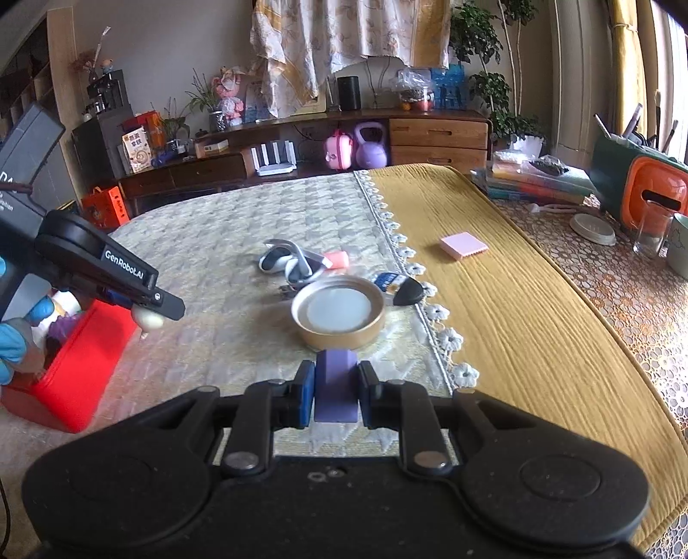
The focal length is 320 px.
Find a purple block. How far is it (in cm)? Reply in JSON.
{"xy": [336, 387], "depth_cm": 12.2}
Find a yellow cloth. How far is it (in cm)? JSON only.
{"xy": [516, 327], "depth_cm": 24.5}
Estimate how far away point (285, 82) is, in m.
1.54
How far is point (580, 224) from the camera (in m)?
0.36
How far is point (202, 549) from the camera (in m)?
0.03
